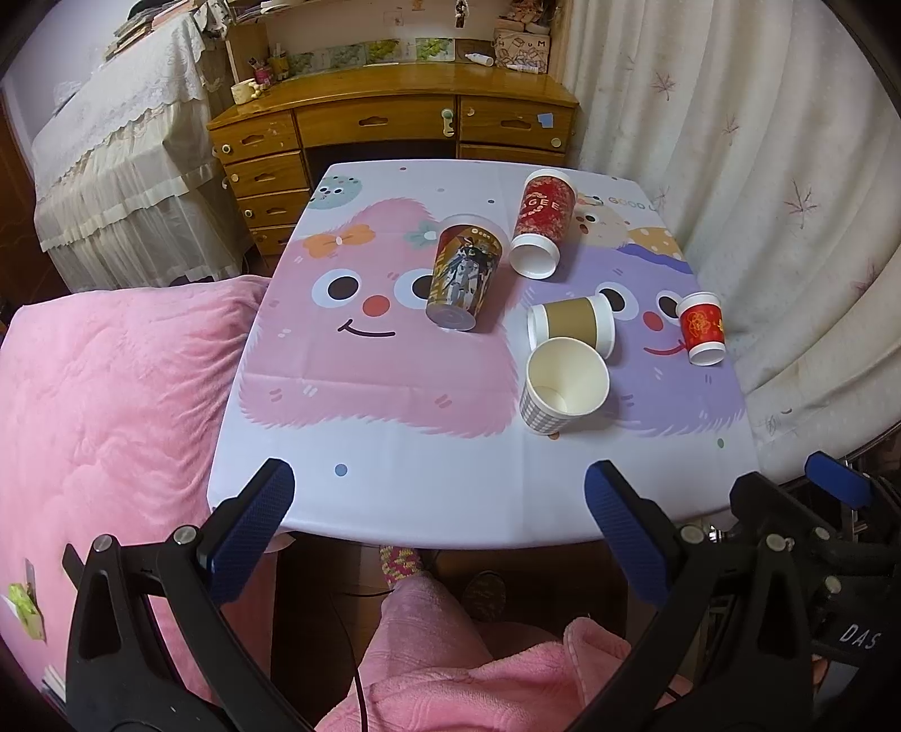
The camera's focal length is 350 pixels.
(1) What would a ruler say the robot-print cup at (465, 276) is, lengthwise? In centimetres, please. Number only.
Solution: 12.4
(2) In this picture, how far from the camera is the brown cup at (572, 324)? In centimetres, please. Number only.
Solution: 33.9
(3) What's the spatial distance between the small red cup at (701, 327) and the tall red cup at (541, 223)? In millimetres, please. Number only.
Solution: 249
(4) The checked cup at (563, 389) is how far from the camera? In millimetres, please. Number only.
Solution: 333
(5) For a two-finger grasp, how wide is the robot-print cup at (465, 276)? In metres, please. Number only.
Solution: 0.064
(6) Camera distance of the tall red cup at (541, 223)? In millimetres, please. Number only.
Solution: 407
